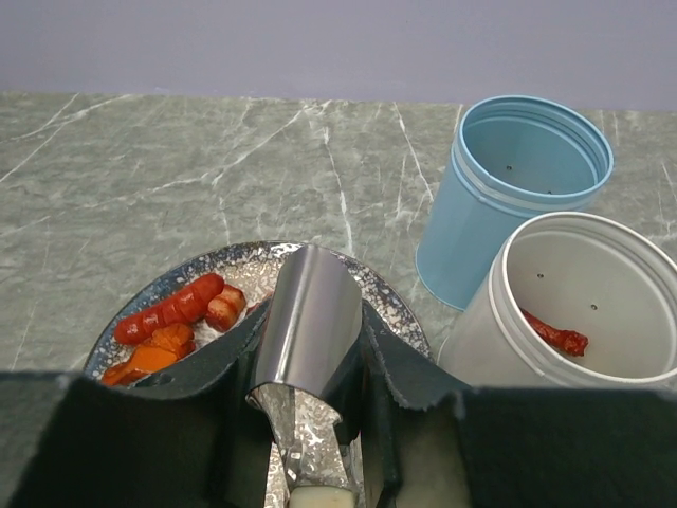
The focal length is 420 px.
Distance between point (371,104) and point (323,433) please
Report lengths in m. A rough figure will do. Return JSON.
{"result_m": 0.52}
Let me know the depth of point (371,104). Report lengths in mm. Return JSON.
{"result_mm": 550}
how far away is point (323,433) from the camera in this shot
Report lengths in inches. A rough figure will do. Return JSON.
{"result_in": 4}
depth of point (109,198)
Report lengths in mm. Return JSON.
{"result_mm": 439}
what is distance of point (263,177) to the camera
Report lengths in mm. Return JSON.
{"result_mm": 466}
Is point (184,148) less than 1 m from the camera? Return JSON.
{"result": true}
